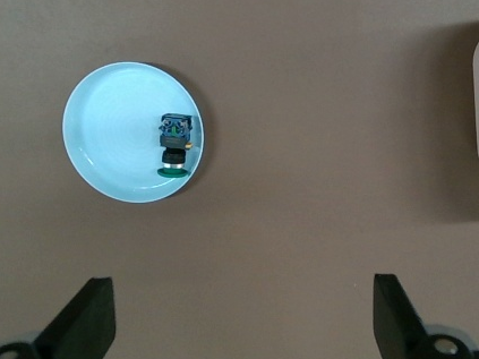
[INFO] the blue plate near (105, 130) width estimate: 18.4 cm
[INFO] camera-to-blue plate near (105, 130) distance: 57.6 cm
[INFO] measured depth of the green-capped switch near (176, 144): 54.8 cm
